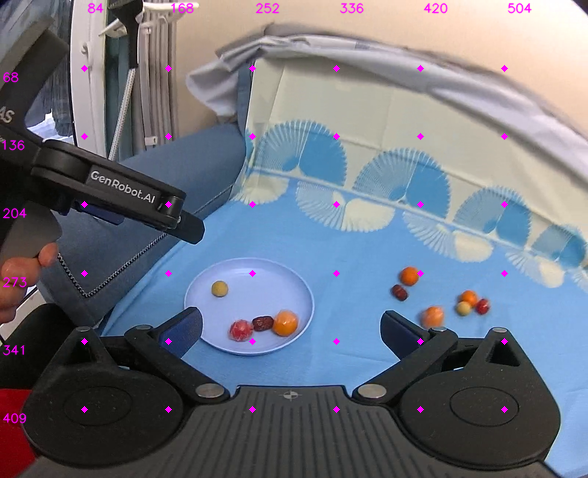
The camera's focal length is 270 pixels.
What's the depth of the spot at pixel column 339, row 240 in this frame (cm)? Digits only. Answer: 60.2
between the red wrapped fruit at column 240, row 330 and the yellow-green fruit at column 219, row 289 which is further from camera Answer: yellow-green fruit
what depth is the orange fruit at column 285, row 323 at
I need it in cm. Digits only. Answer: 37.3
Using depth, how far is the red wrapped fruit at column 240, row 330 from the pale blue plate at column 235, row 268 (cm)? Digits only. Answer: 14.4
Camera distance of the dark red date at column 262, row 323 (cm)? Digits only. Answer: 37.9
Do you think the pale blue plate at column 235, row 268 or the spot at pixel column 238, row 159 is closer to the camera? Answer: pale blue plate at column 235, row 268
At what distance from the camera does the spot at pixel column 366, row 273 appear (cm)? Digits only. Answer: 51.8
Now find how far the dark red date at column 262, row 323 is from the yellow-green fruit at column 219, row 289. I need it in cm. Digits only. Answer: 9.6
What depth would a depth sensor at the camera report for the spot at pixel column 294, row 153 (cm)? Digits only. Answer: 73.1
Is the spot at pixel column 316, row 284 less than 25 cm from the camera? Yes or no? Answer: No
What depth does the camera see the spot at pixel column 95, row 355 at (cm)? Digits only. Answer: 6.3
